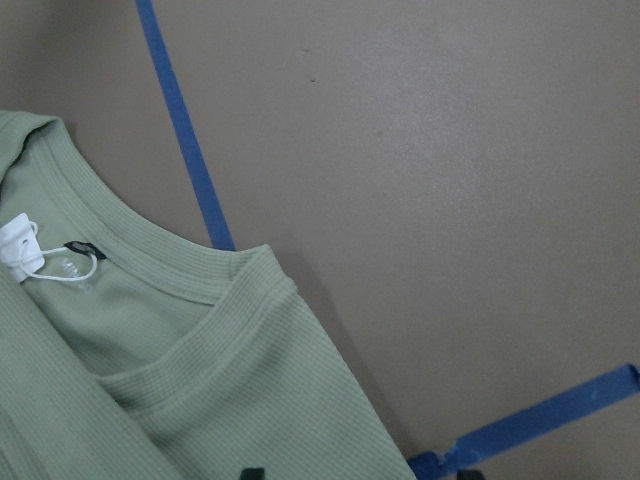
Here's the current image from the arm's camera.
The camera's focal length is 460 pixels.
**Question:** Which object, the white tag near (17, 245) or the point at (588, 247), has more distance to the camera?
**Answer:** the white tag near (17, 245)

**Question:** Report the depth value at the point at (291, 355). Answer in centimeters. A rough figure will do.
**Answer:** 19cm

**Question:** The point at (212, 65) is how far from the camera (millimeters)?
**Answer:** 265mm

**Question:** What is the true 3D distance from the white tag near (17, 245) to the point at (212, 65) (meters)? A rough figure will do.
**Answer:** 0.15m

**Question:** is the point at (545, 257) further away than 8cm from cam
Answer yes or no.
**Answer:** yes

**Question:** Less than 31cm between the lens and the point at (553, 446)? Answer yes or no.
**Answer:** yes

